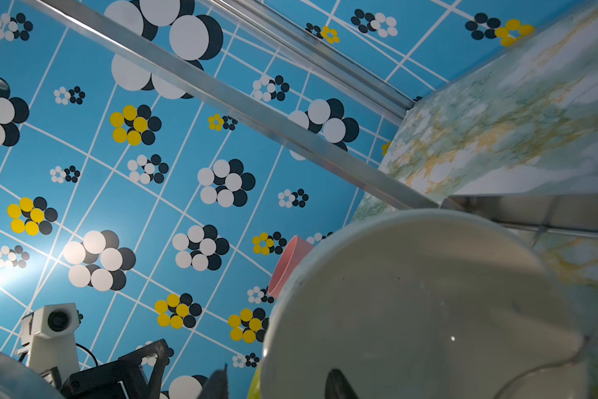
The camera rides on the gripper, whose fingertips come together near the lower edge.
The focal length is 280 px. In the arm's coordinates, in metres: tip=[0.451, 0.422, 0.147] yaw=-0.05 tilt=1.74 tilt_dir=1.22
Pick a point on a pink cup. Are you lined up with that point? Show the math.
Pink cup: at (298, 245)
Spot straight below the gripper: (269, 385)
Offset right in the image: about 0.019 m
Offset up in the image: about 0.235 m
Image right, in the arm's axes = (cos(yaw), sin(yaw)) = (cos(-0.05), sin(-0.05)) = (0.999, -0.050)
Image up, in the arm's axes = (-sin(yaw), cos(yaw)) = (0.050, 0.999)
Move = offset right * image right + offset up * image up = 0.019 * (0.999, -0.050) + 0.235 * (0.050, 0.999) = (0.031, 0.234) m
New position = tip + move = (0.451, 0.422) + (0.031, 0.234) = (0.482, 0.656) m
Distance to move = sqrt(0.031^2 + 0.234^2) = 0.236 m
Lined up (within 0.02 m)? 0.236 >= 0.02, so no
